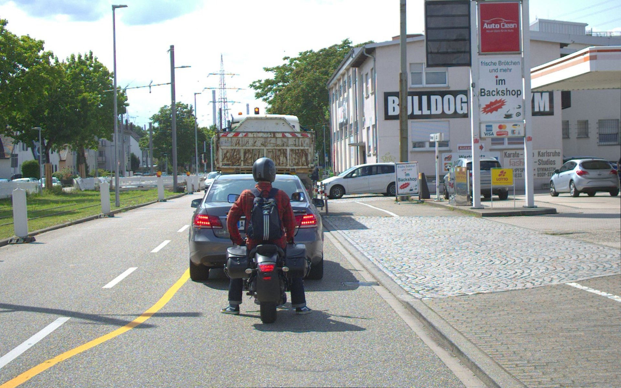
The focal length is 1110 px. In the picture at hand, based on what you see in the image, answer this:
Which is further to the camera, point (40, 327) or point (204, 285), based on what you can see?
point (204, 285)

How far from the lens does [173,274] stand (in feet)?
54.2

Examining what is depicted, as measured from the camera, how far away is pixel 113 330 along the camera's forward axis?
10.7 metres

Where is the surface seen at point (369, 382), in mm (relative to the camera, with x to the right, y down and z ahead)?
(448, 1407, 8143)

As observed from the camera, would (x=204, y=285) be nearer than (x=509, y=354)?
No

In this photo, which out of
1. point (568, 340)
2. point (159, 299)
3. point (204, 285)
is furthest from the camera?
point (204, 285)

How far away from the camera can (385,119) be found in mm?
58225

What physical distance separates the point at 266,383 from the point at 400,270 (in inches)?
341

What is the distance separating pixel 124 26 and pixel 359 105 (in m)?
29.0

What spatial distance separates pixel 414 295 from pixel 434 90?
142ft

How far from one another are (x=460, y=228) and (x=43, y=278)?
1166 cm

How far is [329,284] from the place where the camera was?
15166mm

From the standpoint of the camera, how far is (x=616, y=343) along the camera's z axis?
361 inches

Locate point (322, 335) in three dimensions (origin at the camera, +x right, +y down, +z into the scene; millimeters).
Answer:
(133, 1363, 10441)

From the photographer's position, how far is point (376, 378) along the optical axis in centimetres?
815

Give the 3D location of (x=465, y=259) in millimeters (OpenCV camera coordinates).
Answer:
(2512, 1096, 17692)

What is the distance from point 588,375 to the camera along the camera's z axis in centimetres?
781

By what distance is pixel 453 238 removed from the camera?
72.8ft

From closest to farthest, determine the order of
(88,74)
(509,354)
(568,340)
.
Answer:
1. (509,354)
2. (568,340)
3. (88,74)

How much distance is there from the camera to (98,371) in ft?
27.8

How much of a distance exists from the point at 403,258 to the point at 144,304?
21.4ft

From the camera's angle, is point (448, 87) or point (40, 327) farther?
point (448, 87)

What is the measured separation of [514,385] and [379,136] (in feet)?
180
